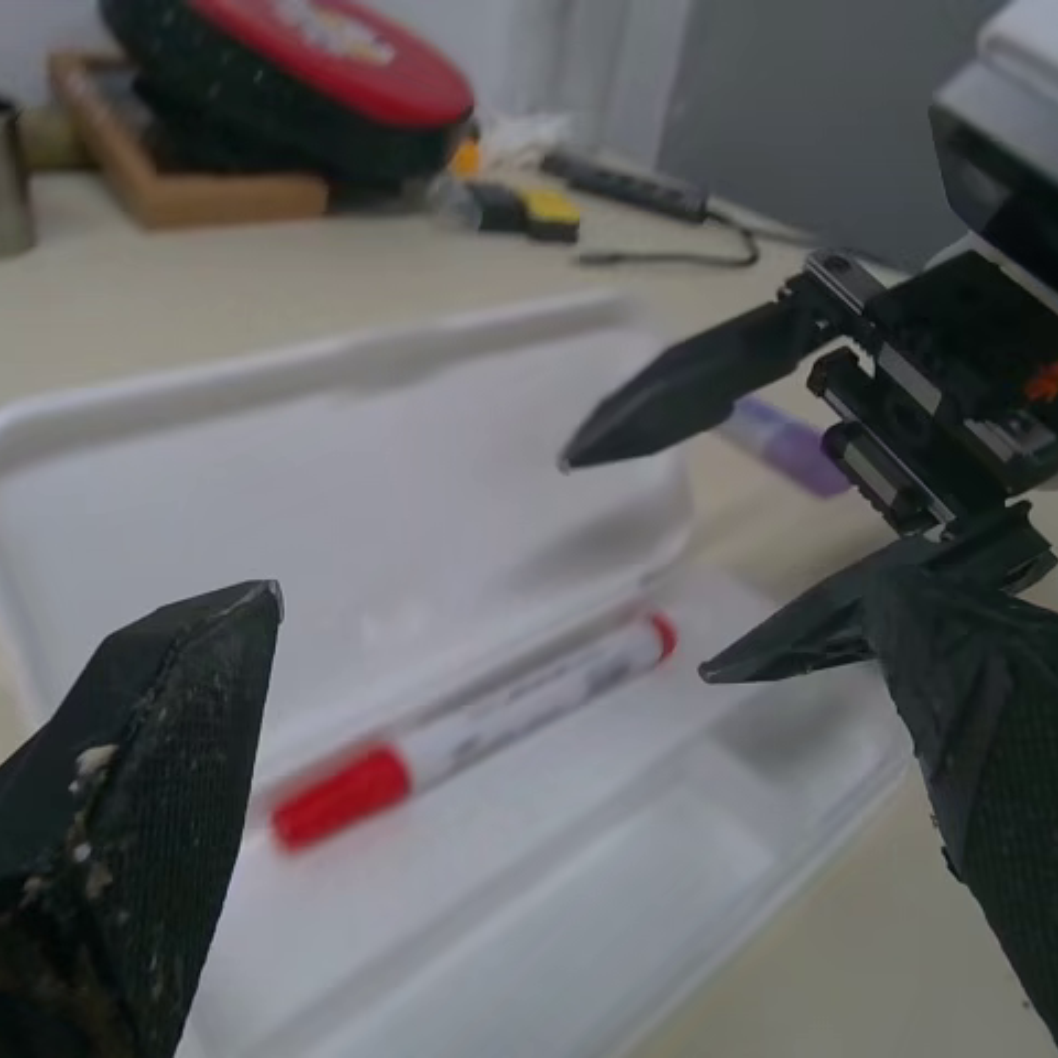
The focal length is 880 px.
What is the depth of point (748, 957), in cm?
19.3
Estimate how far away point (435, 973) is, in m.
0.180
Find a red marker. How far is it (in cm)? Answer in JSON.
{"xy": [404, 765], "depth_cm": 21.3}
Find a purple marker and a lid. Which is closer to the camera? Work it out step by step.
Purple marker: pixel (765, 430), depth ~ 39.1 cm
Lid: pixel (373, 472), depth ~ 21.1 cm
Depths: 21.1 < 39.1
Closer: lid
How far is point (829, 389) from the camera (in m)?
0.234
